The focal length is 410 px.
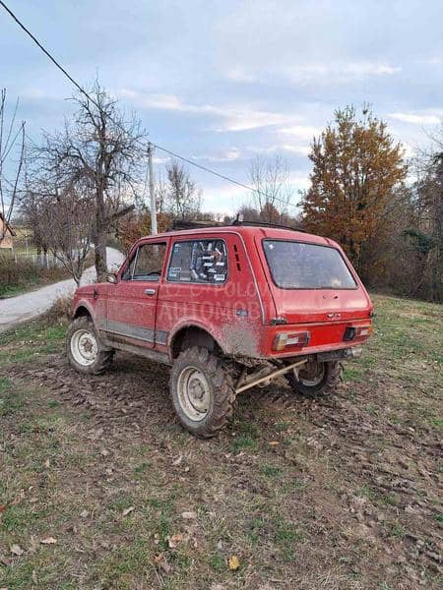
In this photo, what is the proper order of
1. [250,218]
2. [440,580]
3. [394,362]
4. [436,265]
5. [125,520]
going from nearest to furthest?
[440,580] < [125,520] < [394,362] < [436,265] < [250,218]

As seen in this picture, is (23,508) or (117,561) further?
(23,508)

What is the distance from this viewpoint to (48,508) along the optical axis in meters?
2.90

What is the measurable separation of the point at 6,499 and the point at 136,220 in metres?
18.9

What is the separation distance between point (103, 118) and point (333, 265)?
13.3 metres

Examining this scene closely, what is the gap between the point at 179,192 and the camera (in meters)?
31.9

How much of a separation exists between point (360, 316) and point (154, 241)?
97.4 inches

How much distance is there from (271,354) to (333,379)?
192cm

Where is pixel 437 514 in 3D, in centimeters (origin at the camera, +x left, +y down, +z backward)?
(-152, 155, -286)

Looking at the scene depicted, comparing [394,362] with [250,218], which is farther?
[250,218]

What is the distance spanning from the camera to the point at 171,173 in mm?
32188

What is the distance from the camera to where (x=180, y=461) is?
11.7 ft

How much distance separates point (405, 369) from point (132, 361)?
13.9 ft

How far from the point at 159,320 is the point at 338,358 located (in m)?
1.91

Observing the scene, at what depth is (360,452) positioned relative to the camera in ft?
12.2

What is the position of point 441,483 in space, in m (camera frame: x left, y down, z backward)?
(-1.75, 1.50, -3.24)

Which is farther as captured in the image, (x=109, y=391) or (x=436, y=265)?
(x=436, y=265)

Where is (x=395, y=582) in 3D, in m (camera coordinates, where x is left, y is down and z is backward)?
(-0.98, 1.62, -2.29)

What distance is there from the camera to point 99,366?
18.5 ft

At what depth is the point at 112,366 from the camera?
6.20 metres

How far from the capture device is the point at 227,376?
3709 mm

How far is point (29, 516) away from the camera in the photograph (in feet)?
9.22

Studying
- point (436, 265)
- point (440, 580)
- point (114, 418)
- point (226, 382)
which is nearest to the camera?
point (440, 580)
